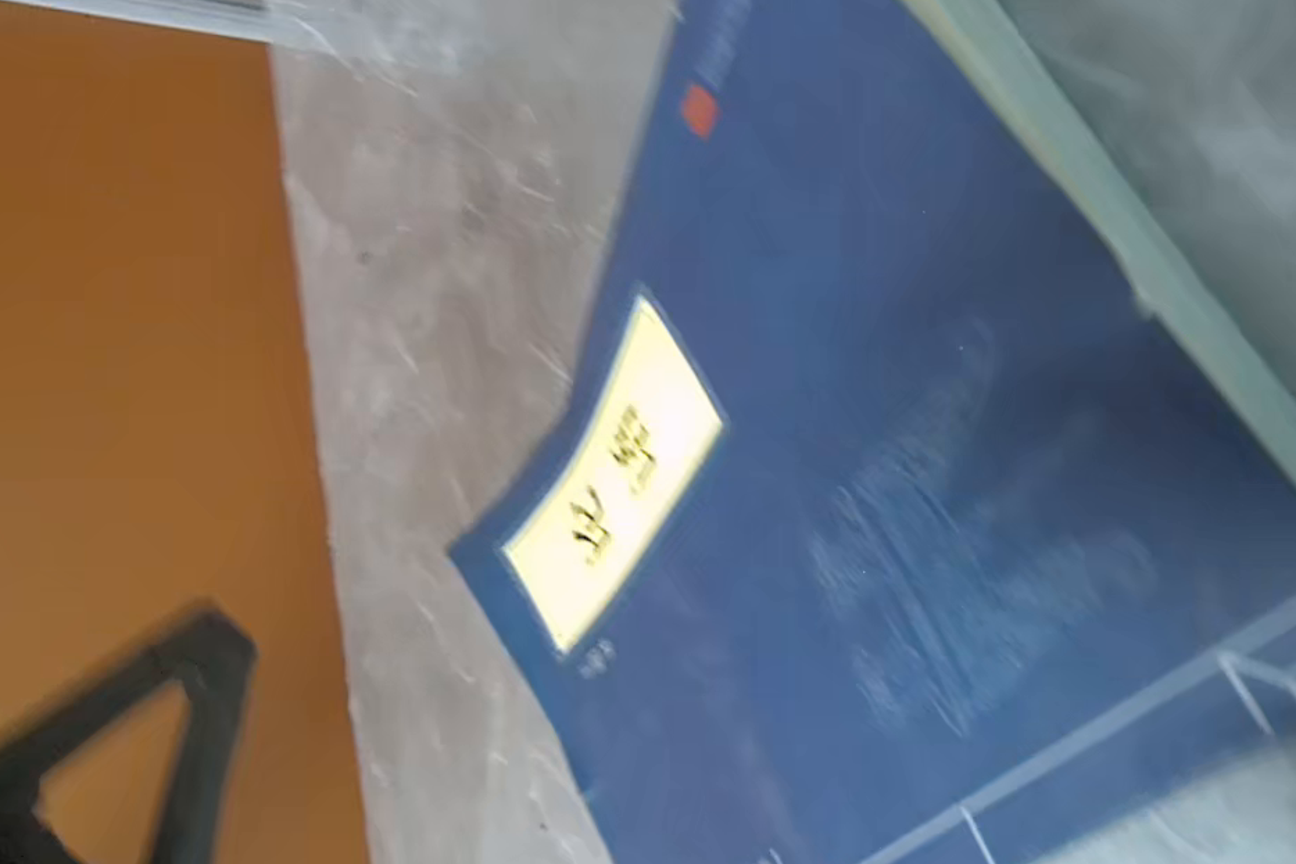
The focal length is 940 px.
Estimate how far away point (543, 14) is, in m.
0.26
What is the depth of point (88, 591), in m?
0.51
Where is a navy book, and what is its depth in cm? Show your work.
Location: (901, 566)
Edges: (676, 25), (1071, 839)
Span in the image = sqrt((1071 - 676)^2 + (839 - 25)^2) = 905 px
Actual span ≈ 13.2 cm
Depth = focal length * actual span / span in the image = 940 * 13.2 / 905 = 13.7 cm
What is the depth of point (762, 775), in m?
0.18
